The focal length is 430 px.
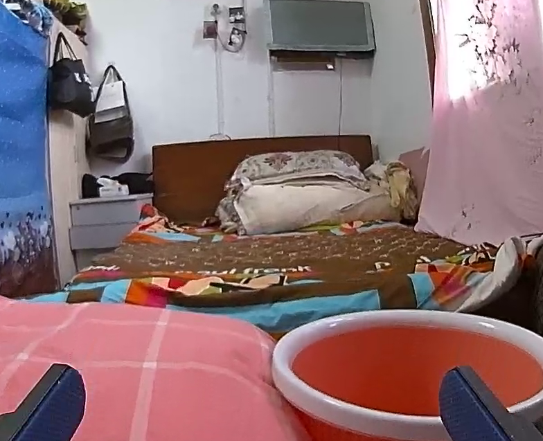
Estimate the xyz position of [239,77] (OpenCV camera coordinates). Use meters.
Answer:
(-0.209, -0.960, 2.738)

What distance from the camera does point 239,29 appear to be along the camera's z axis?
2.702 meters

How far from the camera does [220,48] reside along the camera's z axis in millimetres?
2711

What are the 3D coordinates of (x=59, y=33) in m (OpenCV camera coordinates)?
(-1.159, -1.055, 1.992)

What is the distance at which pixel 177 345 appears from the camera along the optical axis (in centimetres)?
34.0

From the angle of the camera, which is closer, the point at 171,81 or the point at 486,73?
the point at 486,73

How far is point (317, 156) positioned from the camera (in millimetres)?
2338

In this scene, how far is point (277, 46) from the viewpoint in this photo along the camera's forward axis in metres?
2.651

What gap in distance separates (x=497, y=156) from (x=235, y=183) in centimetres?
134.0

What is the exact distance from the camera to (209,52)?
8.885 ft

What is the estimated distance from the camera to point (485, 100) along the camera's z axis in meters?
1.464

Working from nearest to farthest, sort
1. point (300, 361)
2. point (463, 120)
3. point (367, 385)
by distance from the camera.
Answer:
point (300, 361) → point (367, 385) → point (463, 120)

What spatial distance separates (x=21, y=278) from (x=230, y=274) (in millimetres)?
964

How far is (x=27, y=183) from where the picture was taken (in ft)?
5.297

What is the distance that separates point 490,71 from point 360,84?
144.7 centimetres

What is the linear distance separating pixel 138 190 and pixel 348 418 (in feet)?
8.075

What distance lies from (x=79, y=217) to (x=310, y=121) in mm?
1584

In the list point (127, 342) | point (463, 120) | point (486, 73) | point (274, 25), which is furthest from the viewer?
point (274, 25)

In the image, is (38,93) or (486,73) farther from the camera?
(38,93)

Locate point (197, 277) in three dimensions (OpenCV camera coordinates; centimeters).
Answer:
(-19.1, 14.8, 108.7)

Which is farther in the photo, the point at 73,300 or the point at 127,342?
the point at 73,300

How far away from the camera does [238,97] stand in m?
2.750

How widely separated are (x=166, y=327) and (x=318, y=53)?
2718mm
